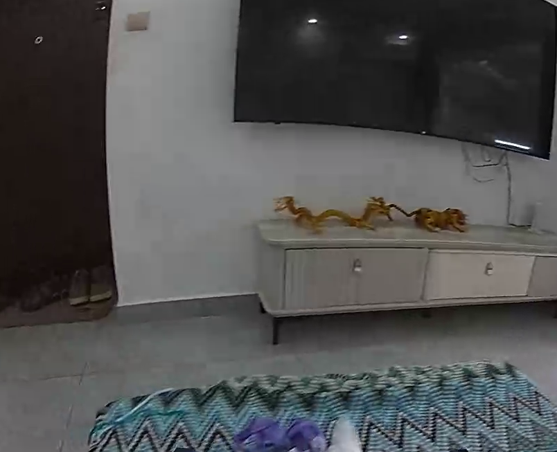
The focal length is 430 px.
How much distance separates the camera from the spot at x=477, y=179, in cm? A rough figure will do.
That's 189 cm.
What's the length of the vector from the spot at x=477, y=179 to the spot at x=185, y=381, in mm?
Approximately 1571 mm.
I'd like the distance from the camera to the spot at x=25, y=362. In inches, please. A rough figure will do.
56 in.
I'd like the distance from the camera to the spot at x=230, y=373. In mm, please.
Looks like 1363 mm.
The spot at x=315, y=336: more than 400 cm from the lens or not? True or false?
false
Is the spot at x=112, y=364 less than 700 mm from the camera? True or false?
false
